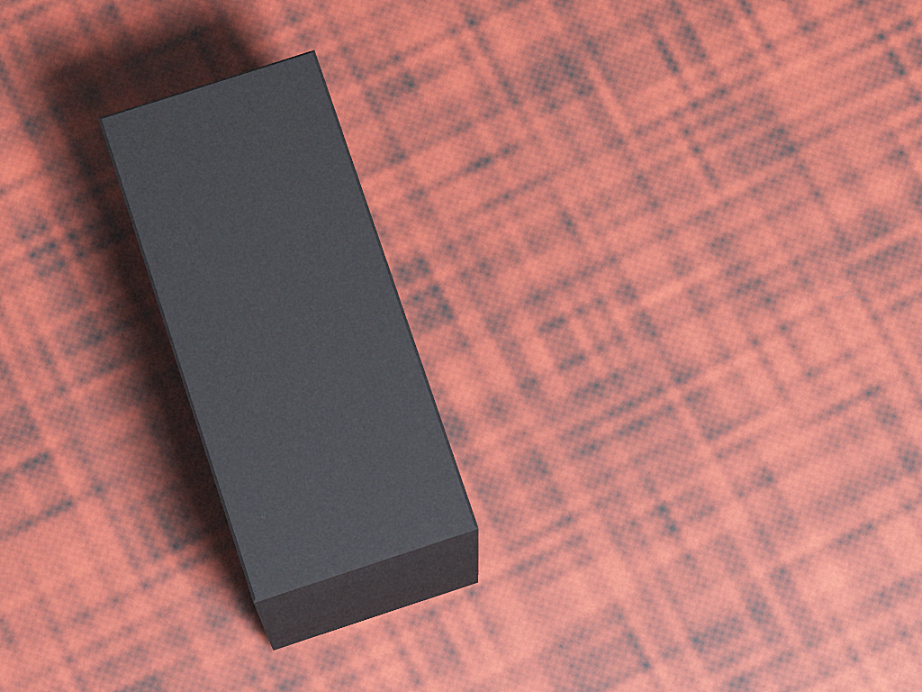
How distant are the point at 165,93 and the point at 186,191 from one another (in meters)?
0.07

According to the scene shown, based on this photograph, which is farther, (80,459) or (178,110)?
(80,459)

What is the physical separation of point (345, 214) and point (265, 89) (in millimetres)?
28

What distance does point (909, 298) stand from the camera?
0.58 meters

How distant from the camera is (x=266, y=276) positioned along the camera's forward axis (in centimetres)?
52.8

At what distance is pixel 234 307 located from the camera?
1.728 feet

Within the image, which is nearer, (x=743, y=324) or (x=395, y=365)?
(x=395, y=365)

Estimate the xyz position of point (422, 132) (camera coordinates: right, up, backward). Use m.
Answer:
(-0.008, 0.043, -0.591)

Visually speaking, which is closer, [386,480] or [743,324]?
[386,480]

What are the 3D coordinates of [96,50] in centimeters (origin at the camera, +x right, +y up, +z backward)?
(-7.4, 6.0, -59.6)

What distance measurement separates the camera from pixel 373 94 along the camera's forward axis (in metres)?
0.59

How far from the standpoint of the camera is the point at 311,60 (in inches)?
21.22

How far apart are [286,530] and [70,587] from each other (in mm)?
70

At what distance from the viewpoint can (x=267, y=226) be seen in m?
0.53

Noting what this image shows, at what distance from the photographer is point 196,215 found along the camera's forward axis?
0.53 metres

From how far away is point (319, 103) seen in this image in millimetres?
537
